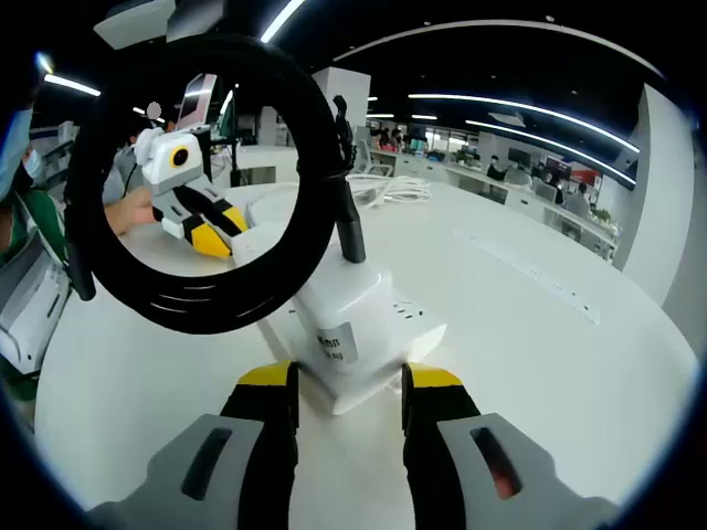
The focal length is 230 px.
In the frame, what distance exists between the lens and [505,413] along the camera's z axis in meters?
0.102

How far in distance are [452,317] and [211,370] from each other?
0.192 metres

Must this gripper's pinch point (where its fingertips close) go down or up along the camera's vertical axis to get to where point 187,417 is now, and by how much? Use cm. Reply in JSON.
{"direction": "down", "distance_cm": 3.7}

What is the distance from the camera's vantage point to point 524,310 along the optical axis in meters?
0.196

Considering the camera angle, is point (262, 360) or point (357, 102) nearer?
point (262, 360)

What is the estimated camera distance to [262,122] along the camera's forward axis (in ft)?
14.117

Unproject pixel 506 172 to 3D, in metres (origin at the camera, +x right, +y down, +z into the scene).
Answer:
(1.920, -1.143, 2.272)

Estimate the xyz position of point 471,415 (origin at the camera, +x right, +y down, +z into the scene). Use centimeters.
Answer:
(4.1, 5.2, 6.0)

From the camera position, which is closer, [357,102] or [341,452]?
[341,452]

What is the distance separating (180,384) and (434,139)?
5628 mm

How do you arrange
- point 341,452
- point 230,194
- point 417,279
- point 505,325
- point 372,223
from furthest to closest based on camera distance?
point 230,194
point 372,223
point 417,279
point 505,325
point 341,452

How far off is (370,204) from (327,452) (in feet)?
1.314

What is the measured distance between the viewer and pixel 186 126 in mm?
584

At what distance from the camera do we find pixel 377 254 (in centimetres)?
27.2

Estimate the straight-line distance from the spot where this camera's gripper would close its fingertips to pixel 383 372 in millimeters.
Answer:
22

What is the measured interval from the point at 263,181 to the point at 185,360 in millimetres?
2071

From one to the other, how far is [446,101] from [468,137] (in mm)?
956

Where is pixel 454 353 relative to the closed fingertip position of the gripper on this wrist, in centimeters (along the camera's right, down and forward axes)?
(6.4, 0.9, 2.2)

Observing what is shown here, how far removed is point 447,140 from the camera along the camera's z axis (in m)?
4.371

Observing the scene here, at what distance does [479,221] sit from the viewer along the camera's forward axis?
47.1cm

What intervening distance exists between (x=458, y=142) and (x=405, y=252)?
533.3 centimetres

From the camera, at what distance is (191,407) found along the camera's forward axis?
98 millimetres

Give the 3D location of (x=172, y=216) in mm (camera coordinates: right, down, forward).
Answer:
(-200, -54, 202)

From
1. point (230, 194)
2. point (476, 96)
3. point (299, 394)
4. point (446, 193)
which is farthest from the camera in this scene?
point (476, 96)

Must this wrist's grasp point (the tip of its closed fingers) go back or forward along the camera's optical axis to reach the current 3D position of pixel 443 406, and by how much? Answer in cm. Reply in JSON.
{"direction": "back", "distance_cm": 6.0}

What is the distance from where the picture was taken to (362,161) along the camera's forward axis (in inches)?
122.66

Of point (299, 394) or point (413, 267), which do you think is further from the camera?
point (413, 267)
